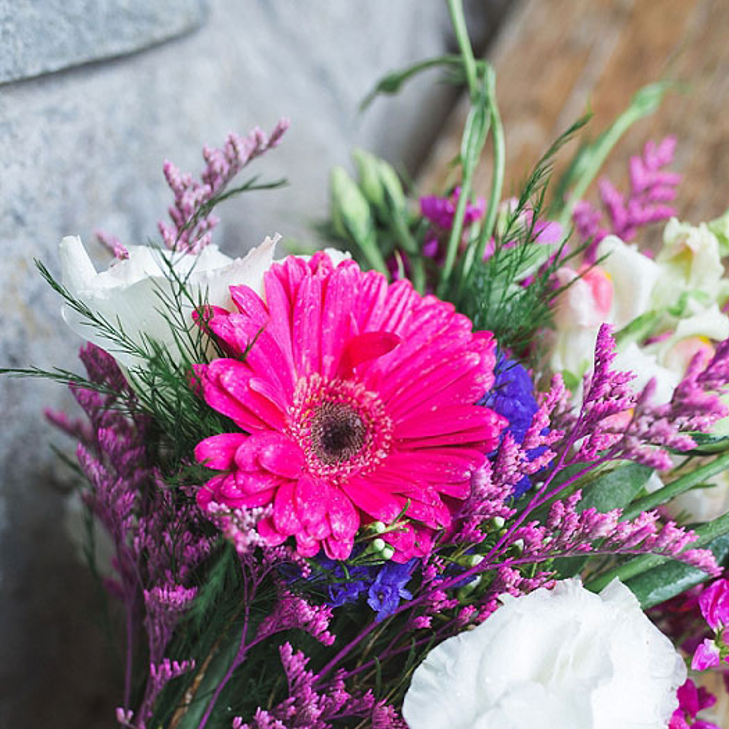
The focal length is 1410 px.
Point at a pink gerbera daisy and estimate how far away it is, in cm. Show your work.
Pixel: (346, 408)
Edges: (208, 327), (468, 478)
Apparent span = sqrt((468 - 208)**2 + (478 - 327)**2) = 301 px
Physical span ~ 8.1 cm
Depth = focal length * physical span / apparent span = 1410 * 8.1 / 301 = 37.9 cm
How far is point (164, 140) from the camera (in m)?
0.547
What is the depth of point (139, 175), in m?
0.536
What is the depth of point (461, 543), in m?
0.387
